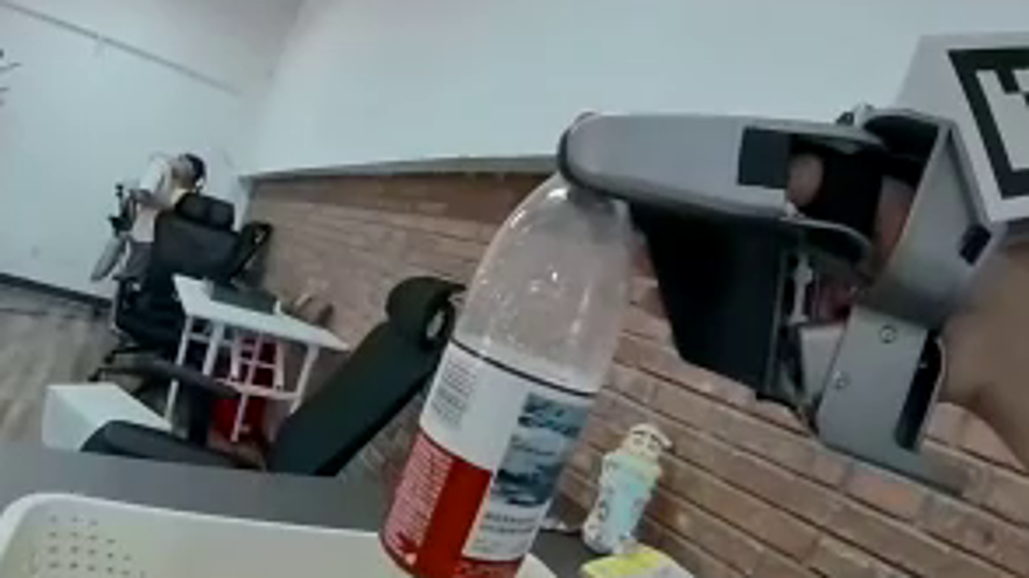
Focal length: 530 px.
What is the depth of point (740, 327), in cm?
20.6
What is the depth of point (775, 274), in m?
0.188
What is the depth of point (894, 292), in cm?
14.0
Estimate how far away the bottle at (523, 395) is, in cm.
20.1
